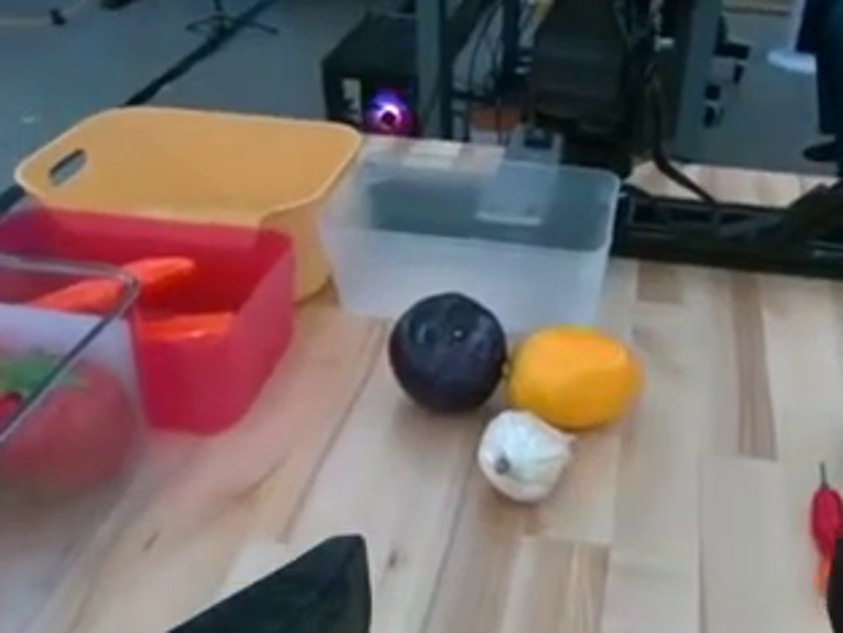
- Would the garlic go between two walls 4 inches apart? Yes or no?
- yes
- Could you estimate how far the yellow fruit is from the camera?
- about 18.7 inches
